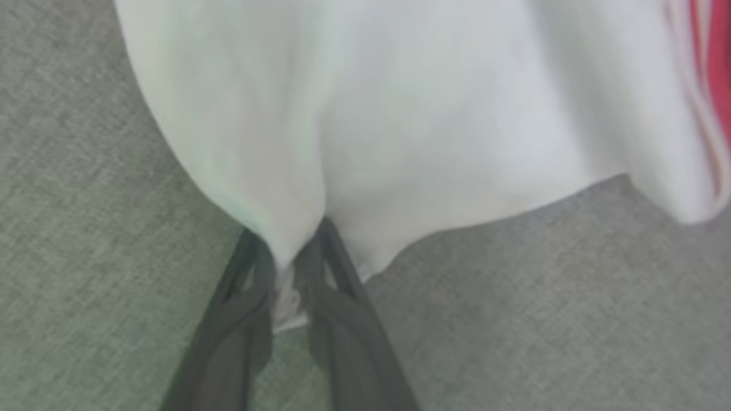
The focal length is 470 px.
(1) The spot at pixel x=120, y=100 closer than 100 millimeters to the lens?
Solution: Yes.
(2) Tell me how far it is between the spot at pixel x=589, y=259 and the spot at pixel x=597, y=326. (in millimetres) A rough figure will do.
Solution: Somewhere around 16 millimeters.
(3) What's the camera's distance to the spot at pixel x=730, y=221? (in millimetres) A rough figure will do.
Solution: Its depth is about 109 millimeters.
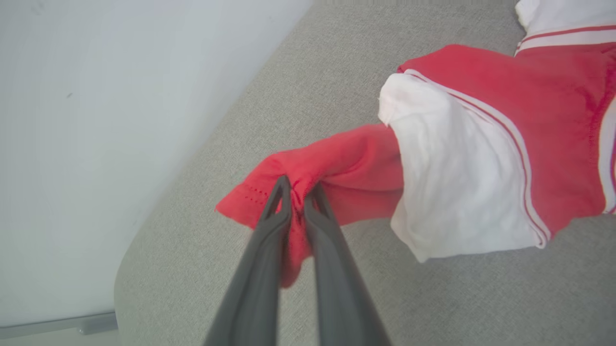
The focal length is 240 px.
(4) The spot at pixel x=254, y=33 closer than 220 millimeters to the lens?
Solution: No.
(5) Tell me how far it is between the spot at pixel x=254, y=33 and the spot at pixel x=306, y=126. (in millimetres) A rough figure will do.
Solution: Somewhere around 367 millimeters.
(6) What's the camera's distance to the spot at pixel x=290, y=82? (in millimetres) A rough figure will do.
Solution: Its depth is about 358 millimeters.
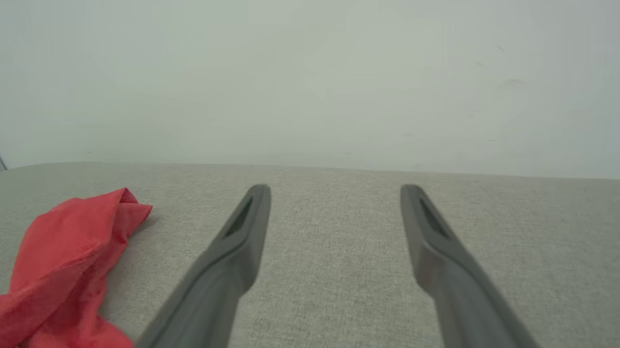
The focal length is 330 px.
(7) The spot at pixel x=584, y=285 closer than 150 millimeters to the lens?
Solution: No.
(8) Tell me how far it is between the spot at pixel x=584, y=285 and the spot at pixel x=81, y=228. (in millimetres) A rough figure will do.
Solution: Somewhere around 402 millimeters.
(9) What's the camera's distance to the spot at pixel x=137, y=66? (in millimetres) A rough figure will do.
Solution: Its depth is about 669 millimeters.
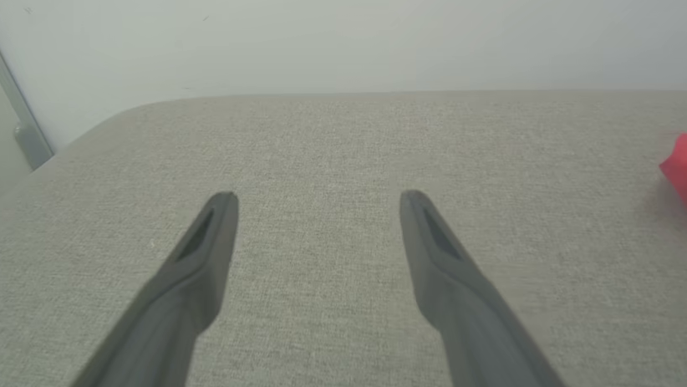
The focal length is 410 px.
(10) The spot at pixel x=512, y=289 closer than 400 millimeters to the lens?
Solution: Yes.
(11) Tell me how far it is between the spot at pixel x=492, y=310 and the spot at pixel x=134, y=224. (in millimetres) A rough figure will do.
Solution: Somewhere around 270 millimeters.
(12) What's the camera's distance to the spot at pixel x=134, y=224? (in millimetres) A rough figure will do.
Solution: Its depth is about 281 millimeters.
